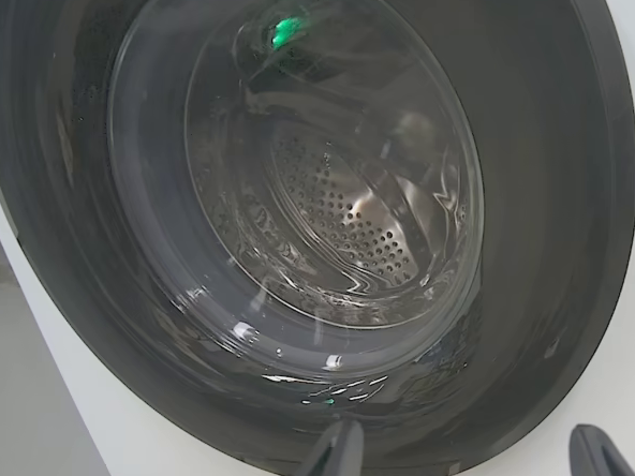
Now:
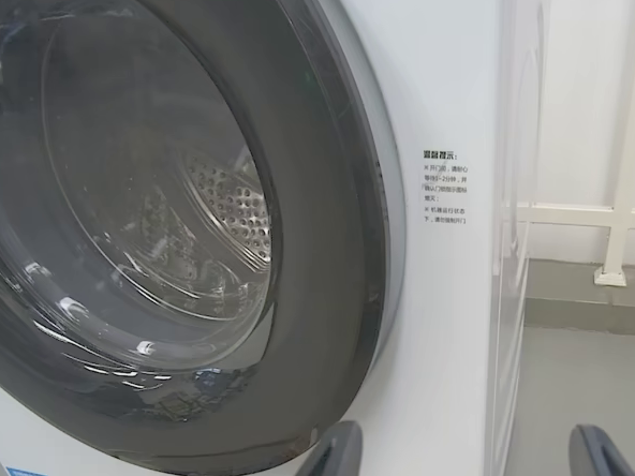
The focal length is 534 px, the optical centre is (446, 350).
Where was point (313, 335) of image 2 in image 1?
[520, 341]
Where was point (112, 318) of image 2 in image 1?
[262, 326]
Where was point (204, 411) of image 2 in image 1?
[374, 420]
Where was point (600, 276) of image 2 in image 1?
out of view
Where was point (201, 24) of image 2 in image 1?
[455, 20]
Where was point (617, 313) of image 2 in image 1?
out of view
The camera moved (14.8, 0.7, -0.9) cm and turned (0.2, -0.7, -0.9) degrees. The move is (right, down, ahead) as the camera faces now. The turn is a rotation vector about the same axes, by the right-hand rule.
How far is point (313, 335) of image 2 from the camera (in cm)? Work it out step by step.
Match in image 1: (520, 341)
Lens distortion: small
With the camera's turn undone = (520, 341) rotated by (-0.2, 0.7, 0.9) degrees = (527, 344)
Parallax in x = 527 - 313 = 214 px
Pixels from centre = 527 - 446 = 81 px
Depth = (focal length * move right - pixels from centre * move ahead) / parallax = (534 * 14.8 - 81 * (-0.9)) / 214 = (7903.2 - (-72.9)) / 214 = 7976.1 / 214 = 37.3 cm
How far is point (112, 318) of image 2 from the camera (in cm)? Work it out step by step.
Match in image 1: (262, 326)
Lens distortion: small
With the camera's turn undone = (262, 326) rotated by (-0.2, 0.7, 0.9) degrees = (270, 325)
Parallax in x = 270 - 112 = 158 px
Pixels from centre = 270 - 446 = -176 px
Depth = (focal length * move right - pixels from centre * move ahead) / parallax = (534 * 14.8 - (-176) * (-0.9)) / 158 = (7903.2 - 158.4) / 158 = 7744.8 / 158 = 49.0 cm
